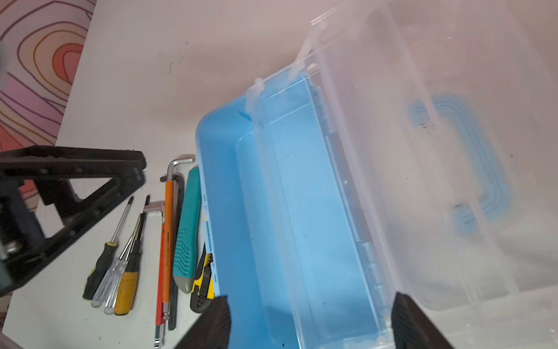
Distance from camera to the spot at pixel x=107, y=305 minus distance to the blue handle at x=498, y=185: what is it (inches)? Answer: 8.6 in
How far does the camera sit from the spot at pixel x=407, y=117 (inches)? Answer: 11.6 in
Let me know the depth of the spot at pixel x=344, y=221. (Unit: inches) Answer: 12.3 in
Please give distance of the spot at pixel x=140, y=90 from the blue handle at x=498, y=185. (Unit: inches) Answer: 22.6 in
